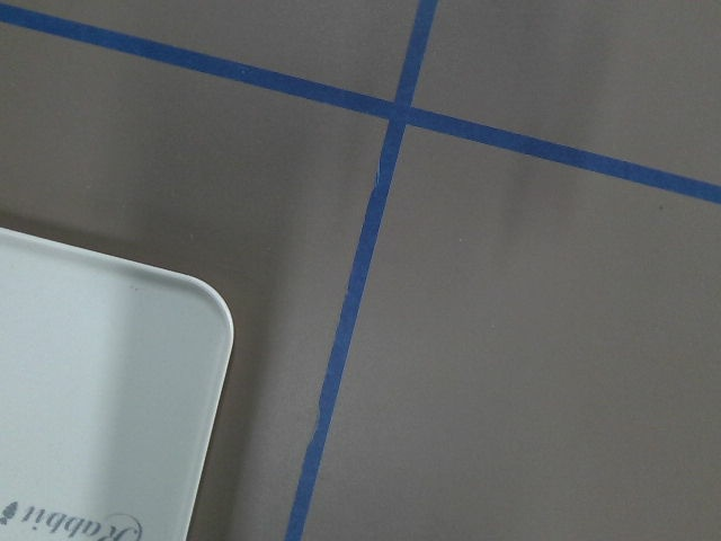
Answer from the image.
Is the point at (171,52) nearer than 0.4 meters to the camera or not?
yep

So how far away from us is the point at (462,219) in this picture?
about 0.306 meters

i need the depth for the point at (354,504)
about 0.325 meters

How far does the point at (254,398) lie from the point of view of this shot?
about 0.316 meters

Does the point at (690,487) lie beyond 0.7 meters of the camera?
nope

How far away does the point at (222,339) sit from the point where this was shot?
about 0.308 meters

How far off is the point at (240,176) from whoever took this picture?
about 0.302 meters

